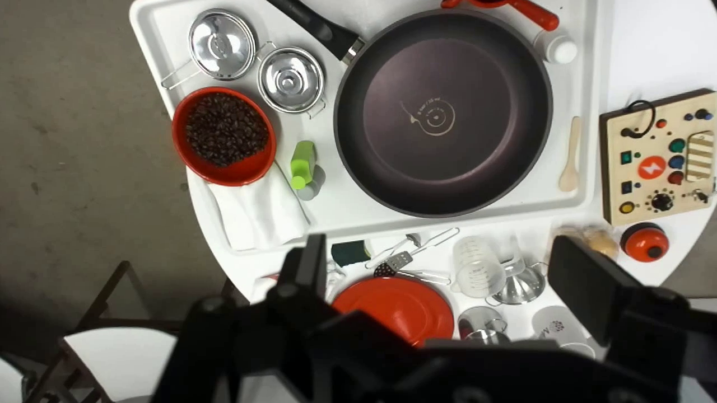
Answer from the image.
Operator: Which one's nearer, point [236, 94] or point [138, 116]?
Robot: point [236, 94]
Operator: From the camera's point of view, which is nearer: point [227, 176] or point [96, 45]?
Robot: point [227, 176]
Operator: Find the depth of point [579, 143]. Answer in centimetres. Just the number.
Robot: 65.1
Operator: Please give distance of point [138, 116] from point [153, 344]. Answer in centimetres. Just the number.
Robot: 81.3
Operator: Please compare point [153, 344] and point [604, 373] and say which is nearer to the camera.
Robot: point [604, 373]
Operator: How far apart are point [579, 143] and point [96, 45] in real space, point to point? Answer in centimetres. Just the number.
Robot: 148.5
